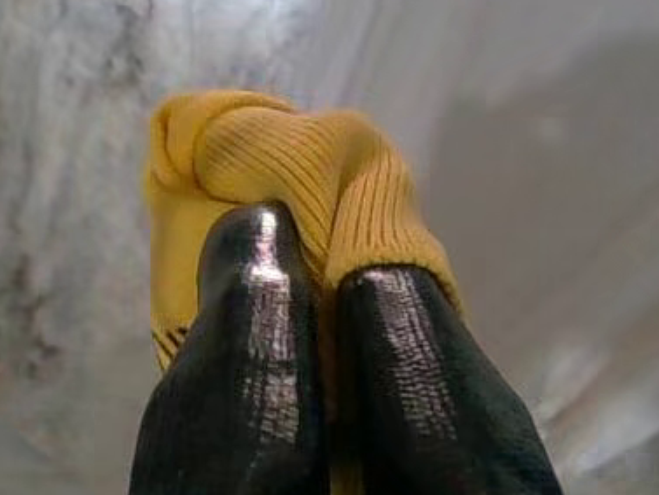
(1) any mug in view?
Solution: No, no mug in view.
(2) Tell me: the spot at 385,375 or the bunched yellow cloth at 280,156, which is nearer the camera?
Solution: The spot at 385,375 is the nearer one.
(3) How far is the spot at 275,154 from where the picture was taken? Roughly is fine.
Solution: Somewhere near 9 centimetres.
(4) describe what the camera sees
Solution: Two shiny dark gripper fingers at a bunched, ribbed yellow knit cloth, above a blurry grey mottled surface.
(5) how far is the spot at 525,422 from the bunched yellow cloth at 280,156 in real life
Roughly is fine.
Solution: 5 centimetres
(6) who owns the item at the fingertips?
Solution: Can't tell who owns it from the photo.
